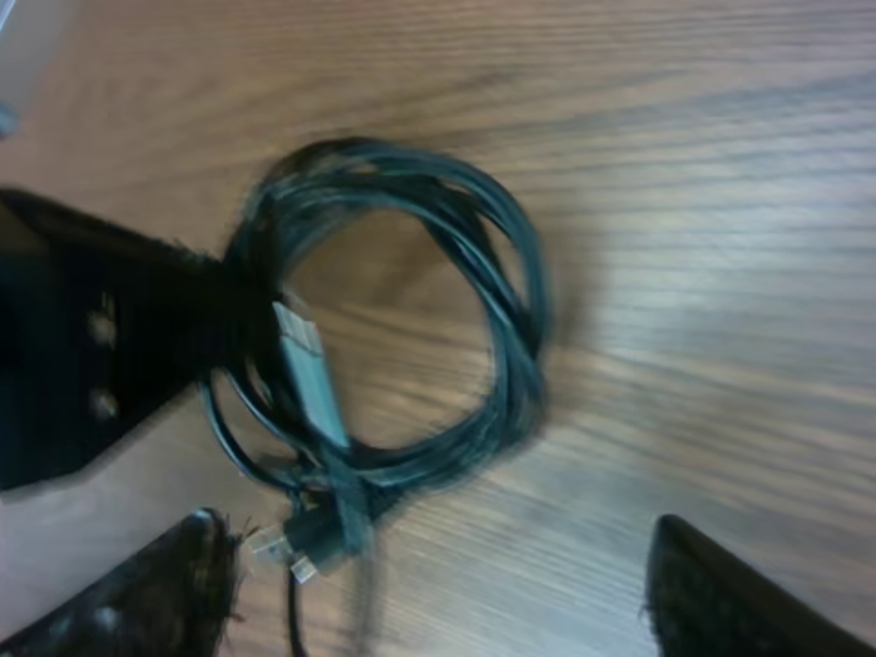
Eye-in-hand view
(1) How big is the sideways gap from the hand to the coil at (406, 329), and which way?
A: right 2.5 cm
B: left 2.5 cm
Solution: B: left 2.5 cm
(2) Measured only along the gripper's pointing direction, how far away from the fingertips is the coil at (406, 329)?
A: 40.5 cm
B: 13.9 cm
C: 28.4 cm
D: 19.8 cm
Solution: D: 19.8 cm
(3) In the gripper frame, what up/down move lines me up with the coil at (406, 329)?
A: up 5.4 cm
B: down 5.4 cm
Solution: B: down 5.4 cm
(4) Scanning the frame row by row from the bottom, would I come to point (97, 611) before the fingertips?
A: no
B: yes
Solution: B: yes
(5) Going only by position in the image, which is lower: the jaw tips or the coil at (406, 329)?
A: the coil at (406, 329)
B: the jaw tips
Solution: B: the jaw tips
